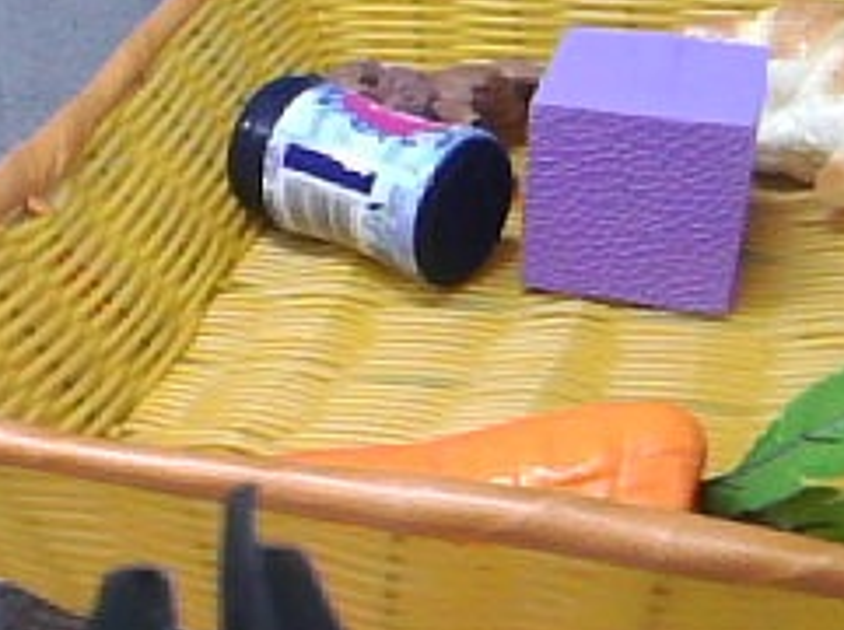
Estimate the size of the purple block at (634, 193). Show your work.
Actual span ≈ 8.1 cm
Edge pixels: (619, 298), (658, 32)
Span in the image = √((658 - 619)² + (298 - 32)²) = 269 px
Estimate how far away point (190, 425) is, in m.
0.456
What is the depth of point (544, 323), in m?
0.492
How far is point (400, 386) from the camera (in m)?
0.467
